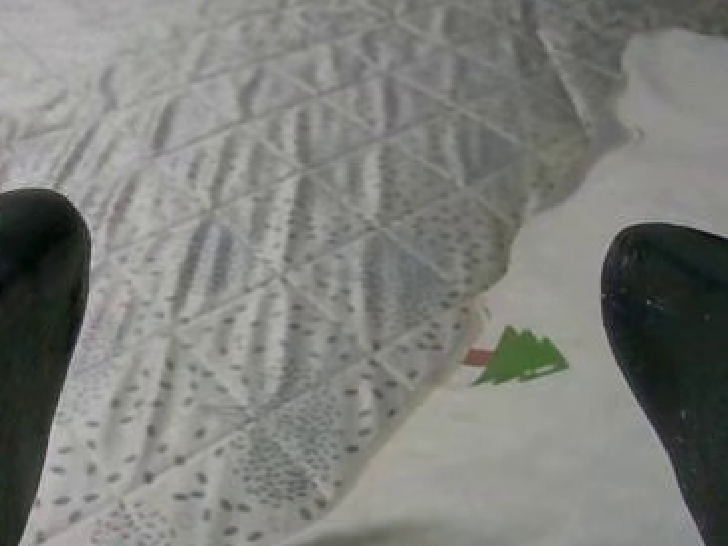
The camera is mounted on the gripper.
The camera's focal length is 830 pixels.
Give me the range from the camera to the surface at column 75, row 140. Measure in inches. 29.6in
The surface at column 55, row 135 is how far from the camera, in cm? 75.5cm
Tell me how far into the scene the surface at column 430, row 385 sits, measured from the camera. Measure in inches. 18.1in
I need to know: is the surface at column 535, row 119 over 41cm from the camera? yes
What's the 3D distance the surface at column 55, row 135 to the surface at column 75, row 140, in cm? 2.2cm
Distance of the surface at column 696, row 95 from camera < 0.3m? no
